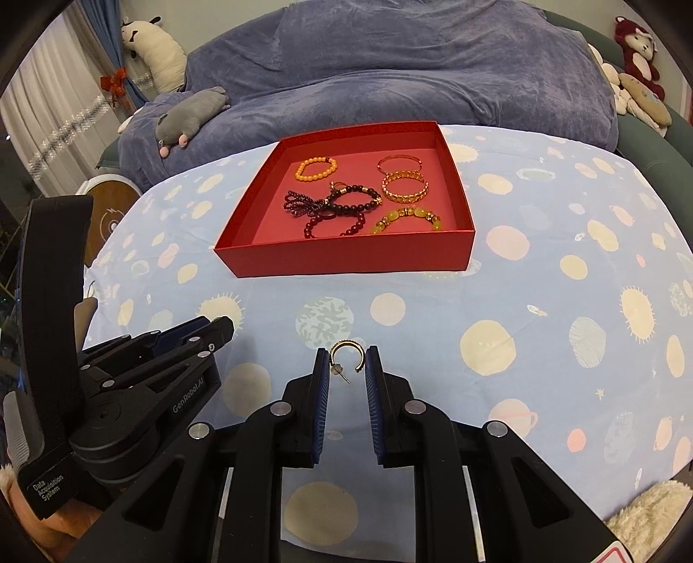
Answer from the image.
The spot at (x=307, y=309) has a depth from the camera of 23.9 cm.
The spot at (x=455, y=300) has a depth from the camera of 21.3 cm.
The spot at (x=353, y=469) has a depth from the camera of 15.7 cm.
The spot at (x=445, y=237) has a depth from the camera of 19.5 cm.
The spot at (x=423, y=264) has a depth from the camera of 22.6 cm.
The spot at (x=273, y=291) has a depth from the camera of 25.9 cm.
